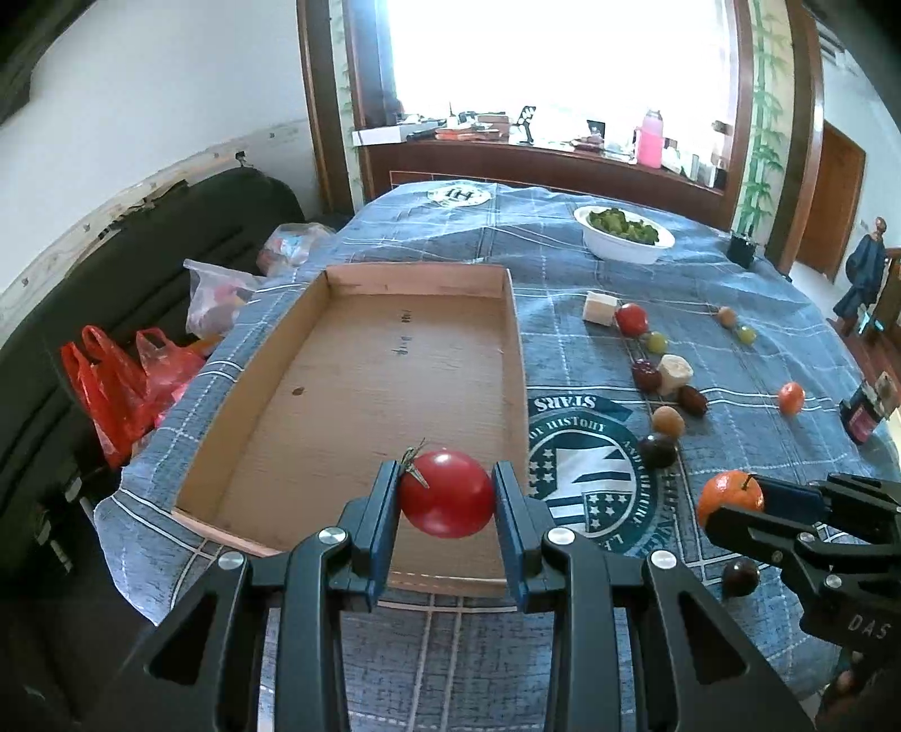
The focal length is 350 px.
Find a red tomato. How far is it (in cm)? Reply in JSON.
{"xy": [455, 507], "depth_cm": 10.0}
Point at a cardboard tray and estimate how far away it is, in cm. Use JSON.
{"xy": [386, 357], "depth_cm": 29.3}
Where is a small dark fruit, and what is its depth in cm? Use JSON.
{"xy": [655, 448], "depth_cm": 19.9}
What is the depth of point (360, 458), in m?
0.222
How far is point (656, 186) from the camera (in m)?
0.673
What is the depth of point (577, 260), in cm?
39.8
